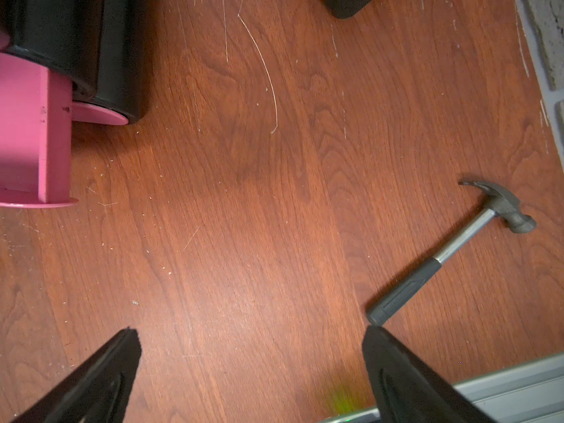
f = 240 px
Query: Is point x=258, y=375 in excess of 10 centimeters from the lens? Answer yes or no.
Result: Yes
Query: What depth does the camera see point x=313, y=112 at? Use a full sentence.
Result: Measured from the camera, point x=313, y=112 is 23.5 centimeters away.
Query: How far apart, point to point, are point x=252, y=81 and point x=303, y=32? Use a full sentence.
Result: As the crow flies, point x=252, y=81 to point x=303, y=32 is 6.6 centimeters.
Query: Would point x=288, y=362 be more than 38 centimeters from the camera in this shot? Answer yes or no.
Result: No
Query: Is it more than 50 centimeters from the camera to point x=483, y=32? Answer yes or no.
Result: No
Query: What depth would a depth sensor at the camera report for point x=303, y=32? Use a full sentence.
Result: Along the camera's viewing axis, point x=303, y=32 is 23.2 centimeters out.
Query: So how far is point x=288, y=362 from point x=313, y=112? Use a full sentence.
Result: Taking depth into account, point x=288, y=362 and point x=313, y=112 are 23.1 centimeters apart.
Query: From point x=368, y=188, how far is point x=258, y=375? Use a full sentence.
Result: The actual distance between point x=368, y=188 and point x=258, y=375 is close to 20.5 centimeters.
